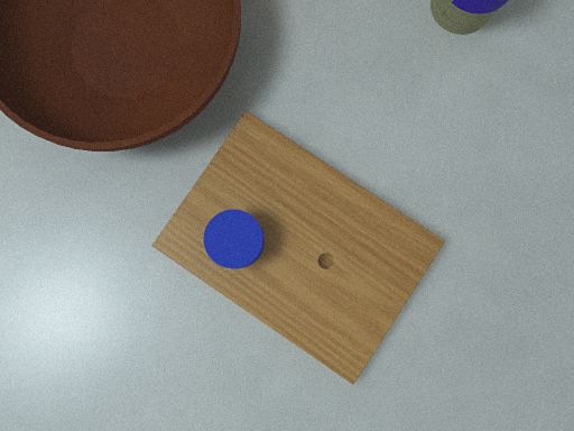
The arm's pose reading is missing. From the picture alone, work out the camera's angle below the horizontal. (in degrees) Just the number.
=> 84
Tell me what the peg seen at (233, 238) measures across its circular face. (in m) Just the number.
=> 0.035
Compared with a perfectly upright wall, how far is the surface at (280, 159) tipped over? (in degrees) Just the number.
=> 90
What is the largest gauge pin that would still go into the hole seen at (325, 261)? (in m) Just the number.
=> 0.010
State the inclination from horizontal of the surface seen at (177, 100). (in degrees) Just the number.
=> 30
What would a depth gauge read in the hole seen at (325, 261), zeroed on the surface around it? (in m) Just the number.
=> 0.006
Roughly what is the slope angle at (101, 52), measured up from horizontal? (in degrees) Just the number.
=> 0
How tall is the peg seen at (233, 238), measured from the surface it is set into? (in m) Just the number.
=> 0.022
